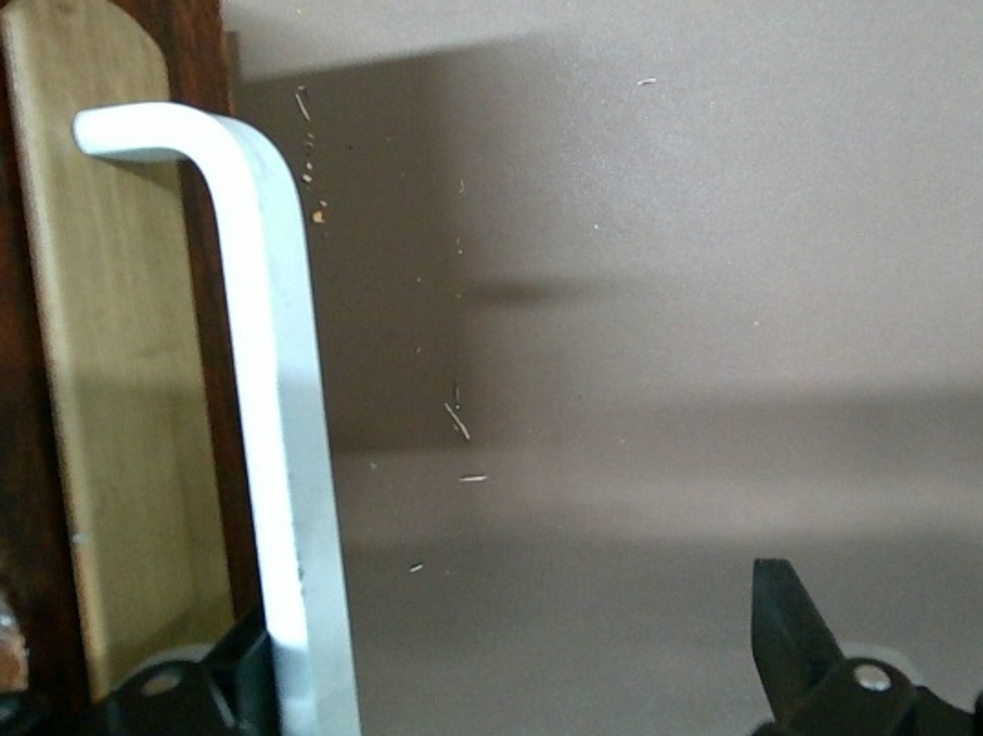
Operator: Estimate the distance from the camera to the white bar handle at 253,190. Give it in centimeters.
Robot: 11.2 cm
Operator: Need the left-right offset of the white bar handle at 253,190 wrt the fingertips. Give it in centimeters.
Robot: left by 4.3 cm
